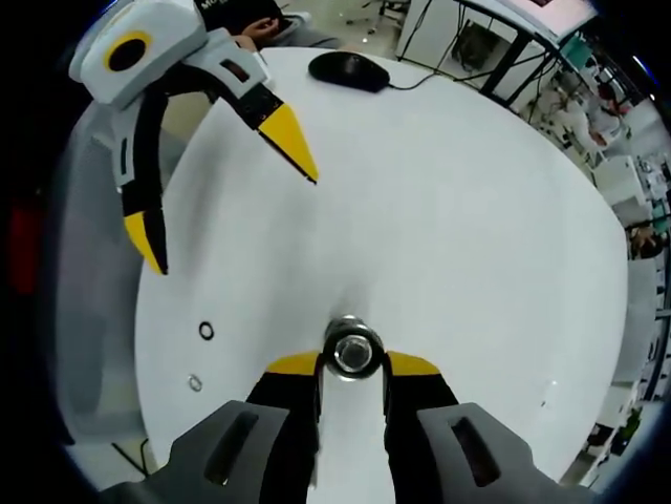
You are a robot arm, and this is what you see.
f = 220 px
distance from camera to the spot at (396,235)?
Approximately 20.0 centimeters.

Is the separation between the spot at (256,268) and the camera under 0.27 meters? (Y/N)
Y

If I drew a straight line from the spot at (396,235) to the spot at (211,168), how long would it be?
Straight line: 21.0 centimeters.

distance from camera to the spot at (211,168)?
Depth: 20.0 centimeters.

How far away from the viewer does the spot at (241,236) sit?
Somewhere near 19.2 centimeters.

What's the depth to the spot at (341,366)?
Roughly 11.9 centimeters.

